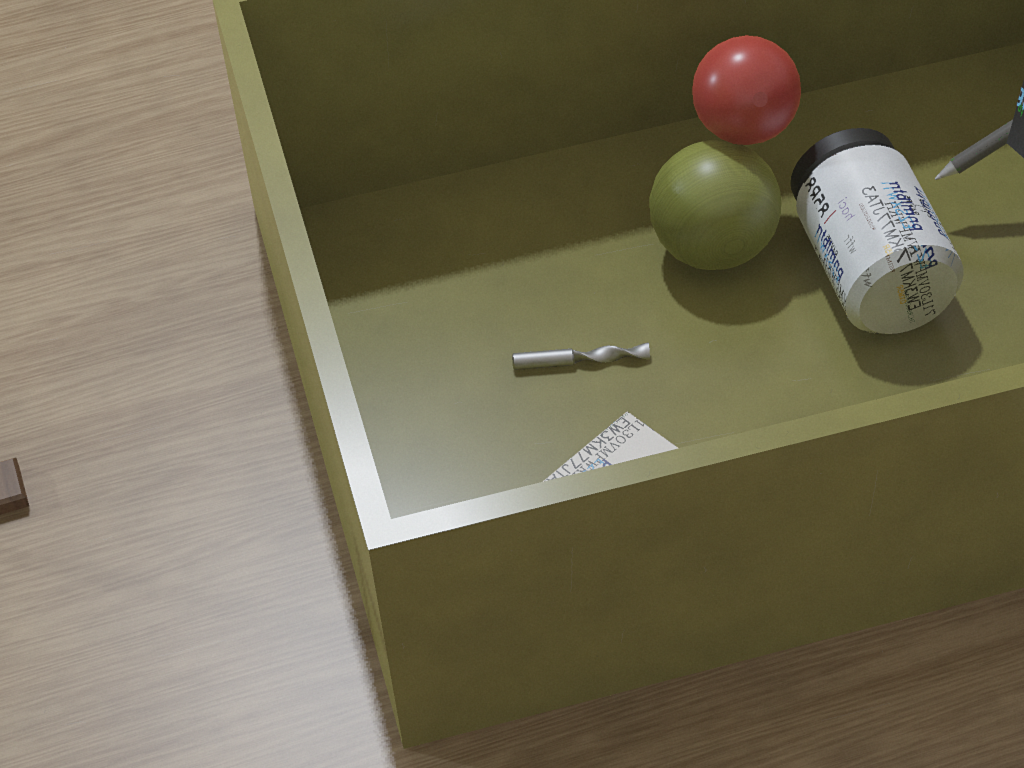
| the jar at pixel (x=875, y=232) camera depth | 4.3 feet |
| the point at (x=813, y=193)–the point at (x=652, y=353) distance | 0.4 feet |
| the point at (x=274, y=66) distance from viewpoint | 4.4 feet |
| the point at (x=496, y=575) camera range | 3.6 feet |
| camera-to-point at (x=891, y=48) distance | 4.8 feet |
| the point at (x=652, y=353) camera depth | 4.4 feet |
